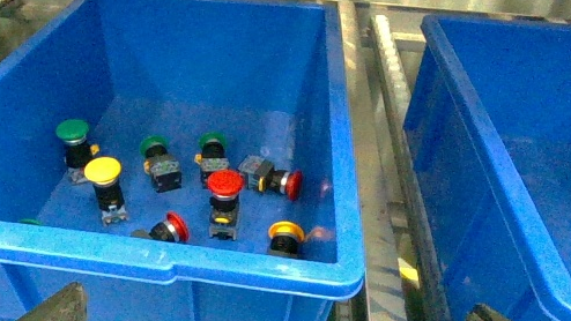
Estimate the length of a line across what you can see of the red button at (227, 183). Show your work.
Physical span ~ 4.0 cm
Edge pixels: (207, 183), (243, 183)
Span in the image = 243 - 207 = 36 px
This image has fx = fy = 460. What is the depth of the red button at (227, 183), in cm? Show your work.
Distance = focal length * physical span / span in the image = 460 * 4.0 / 36 = 51.1 cm
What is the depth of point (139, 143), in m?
0.66
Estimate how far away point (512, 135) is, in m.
0.69
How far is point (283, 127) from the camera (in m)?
0.71
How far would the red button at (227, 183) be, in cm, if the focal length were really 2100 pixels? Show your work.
Distance = focal length * physical span / span in the image = 2100 * 4.0 / 36 = 233.3 cm
